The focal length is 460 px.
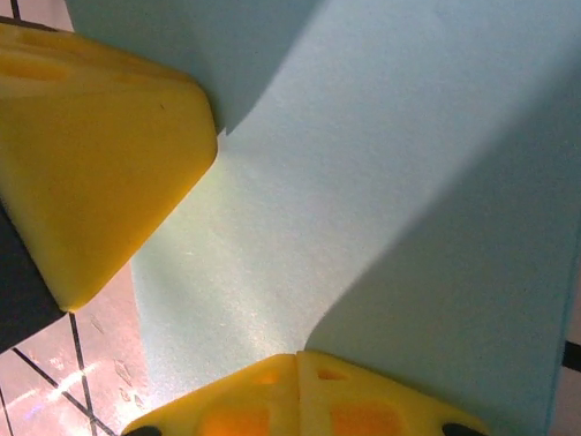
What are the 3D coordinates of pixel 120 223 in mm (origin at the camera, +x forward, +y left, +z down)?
(71, 27, 1)

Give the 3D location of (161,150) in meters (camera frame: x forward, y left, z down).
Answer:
(0.075, 0.021, -0.011)

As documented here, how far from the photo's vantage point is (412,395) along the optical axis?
0.237ft

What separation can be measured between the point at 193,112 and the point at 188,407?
48 mm

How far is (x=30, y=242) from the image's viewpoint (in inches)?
2.47

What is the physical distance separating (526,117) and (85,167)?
0.193 ft

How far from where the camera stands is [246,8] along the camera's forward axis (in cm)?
7.5

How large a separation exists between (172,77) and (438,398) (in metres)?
0.072

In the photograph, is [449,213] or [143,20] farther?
[143,20]

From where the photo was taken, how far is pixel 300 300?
8.8 cm

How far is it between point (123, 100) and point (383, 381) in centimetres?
6.1

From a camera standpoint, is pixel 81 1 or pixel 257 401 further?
pixel 81 1

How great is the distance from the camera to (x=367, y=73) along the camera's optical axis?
66 mm

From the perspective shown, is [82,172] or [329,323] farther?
[329,323]

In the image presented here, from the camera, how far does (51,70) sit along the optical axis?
70 mm

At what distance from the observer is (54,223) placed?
6.3 cm

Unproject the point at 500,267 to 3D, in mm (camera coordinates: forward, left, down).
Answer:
(63, -29, 7)

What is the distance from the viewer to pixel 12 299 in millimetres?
66

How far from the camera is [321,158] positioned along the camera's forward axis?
0.075 meters

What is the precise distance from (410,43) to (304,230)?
3.6cm

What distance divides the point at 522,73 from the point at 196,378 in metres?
0.103
